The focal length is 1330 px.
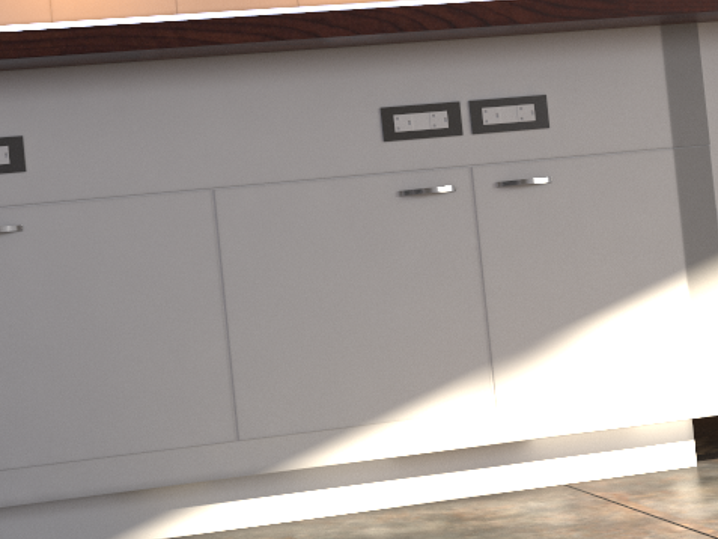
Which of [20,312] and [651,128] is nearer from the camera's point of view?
[20,312]

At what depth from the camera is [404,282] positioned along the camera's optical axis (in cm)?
262

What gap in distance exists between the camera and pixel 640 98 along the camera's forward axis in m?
2.74

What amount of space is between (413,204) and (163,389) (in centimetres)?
60

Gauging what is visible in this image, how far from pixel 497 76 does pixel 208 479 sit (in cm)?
97

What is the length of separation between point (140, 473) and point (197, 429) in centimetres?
13

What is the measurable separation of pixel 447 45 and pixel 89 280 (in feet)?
2.76

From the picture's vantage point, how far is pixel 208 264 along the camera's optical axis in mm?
2525

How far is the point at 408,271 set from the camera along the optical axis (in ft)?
8.59

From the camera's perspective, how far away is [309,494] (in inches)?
103

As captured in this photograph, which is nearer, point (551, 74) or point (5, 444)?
point (5, 444)

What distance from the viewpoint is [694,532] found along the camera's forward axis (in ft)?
7.20

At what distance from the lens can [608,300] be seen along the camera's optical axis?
8.91 feet

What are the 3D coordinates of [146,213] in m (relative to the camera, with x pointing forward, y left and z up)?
(2.50, 0.40, 0.11)

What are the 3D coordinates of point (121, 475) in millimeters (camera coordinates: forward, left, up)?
(2480, 445, -384)

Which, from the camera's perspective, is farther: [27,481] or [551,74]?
[551,74]

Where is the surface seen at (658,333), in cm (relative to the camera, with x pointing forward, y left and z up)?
(274, -60, -13)

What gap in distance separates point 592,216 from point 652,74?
319 mm

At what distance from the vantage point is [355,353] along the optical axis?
2.59 m

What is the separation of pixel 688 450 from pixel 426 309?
65 centimetres

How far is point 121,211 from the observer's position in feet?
8.16
